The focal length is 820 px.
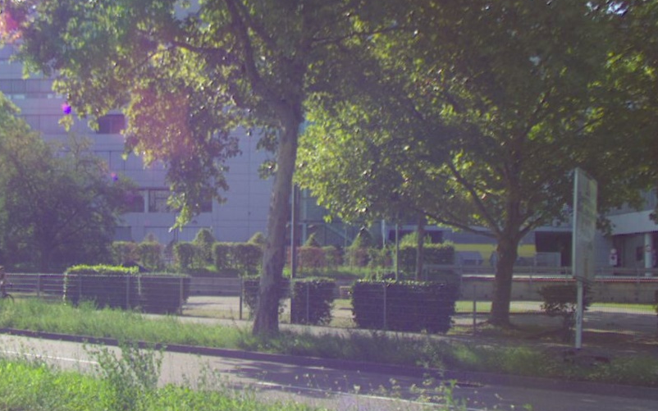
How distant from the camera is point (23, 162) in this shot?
131 feet

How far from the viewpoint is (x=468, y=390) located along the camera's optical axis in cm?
1158

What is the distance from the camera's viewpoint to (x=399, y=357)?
534 inches

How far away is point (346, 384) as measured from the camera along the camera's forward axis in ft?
37.9

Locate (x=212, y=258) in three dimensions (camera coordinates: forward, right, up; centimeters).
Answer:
(5075, -730, -324)

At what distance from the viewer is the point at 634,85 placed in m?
23.2

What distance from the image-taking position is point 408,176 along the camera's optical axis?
24755 mm

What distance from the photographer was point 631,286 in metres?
52.0

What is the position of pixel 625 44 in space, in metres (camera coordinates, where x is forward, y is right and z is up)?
(14.04, 4.45, 2.40)

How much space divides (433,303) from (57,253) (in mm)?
29322

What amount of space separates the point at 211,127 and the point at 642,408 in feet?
39.5

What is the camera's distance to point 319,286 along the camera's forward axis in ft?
82.2

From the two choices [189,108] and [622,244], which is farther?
[622,244]

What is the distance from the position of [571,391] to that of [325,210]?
1424 cm

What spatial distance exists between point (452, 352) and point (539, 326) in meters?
17.2

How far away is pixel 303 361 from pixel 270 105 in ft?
24.8

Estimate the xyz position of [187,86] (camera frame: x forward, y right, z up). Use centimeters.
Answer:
(2005, -349, 287)

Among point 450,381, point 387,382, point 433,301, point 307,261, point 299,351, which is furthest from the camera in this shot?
point 307,261

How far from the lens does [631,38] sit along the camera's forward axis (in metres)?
14.1

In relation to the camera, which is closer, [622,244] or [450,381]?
[450,381]

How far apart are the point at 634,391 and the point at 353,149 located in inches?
516

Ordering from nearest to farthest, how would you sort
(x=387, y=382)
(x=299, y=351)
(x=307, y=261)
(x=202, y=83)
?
(x=387, y=382) < (x=299, y=351) < (x=202, y=83) < (x=307, y=261)
